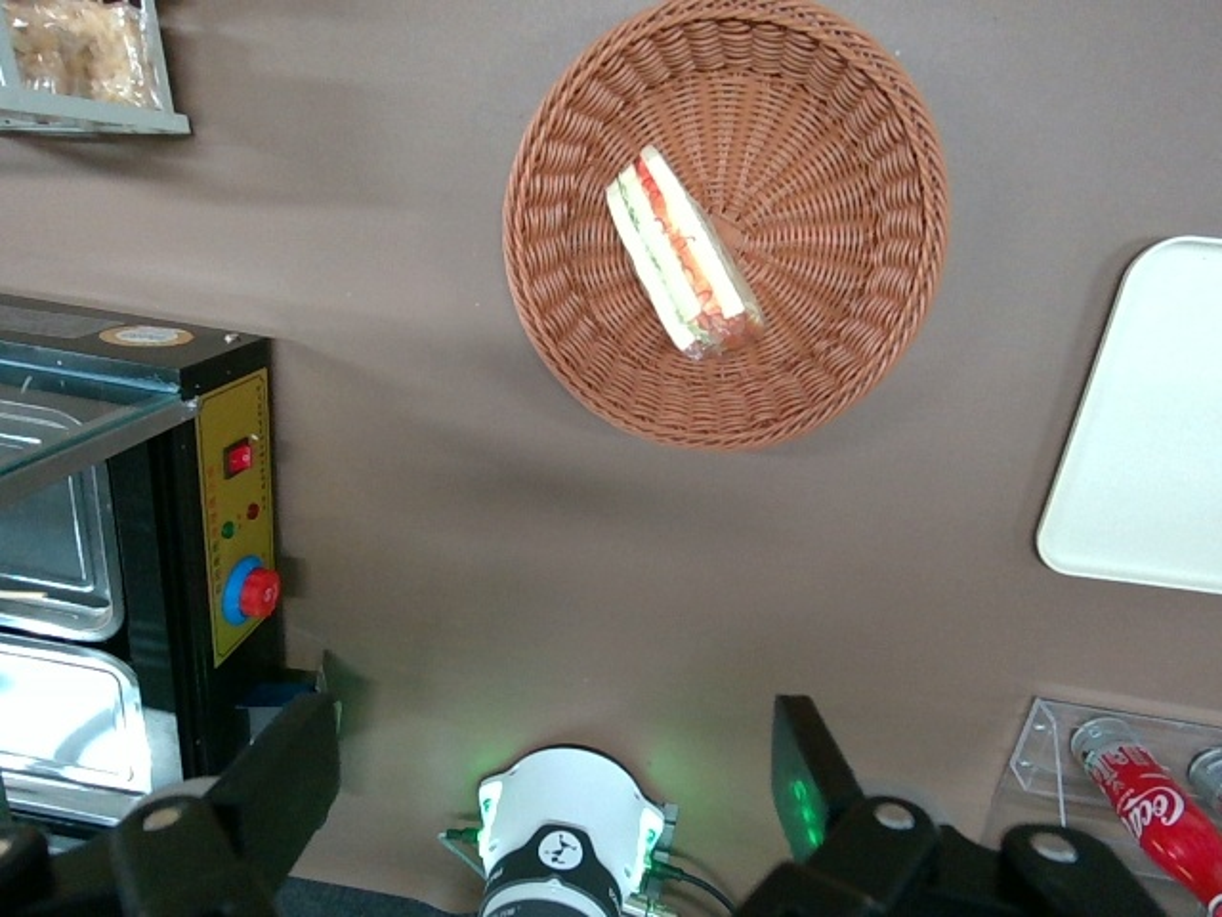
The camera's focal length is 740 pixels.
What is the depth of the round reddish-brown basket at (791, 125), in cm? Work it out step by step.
Actual size: about 29.0 cm
Opposite edges: (505, 224), (946, 224)
Size in pixels = 946 - 505 = 441 px
Distance = focal length * actual size / size in pixels = 740 * 29.0 / 441 = 48.7 cm
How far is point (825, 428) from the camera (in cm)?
59.0
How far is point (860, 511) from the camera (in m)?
0.612
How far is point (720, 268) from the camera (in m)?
0.447
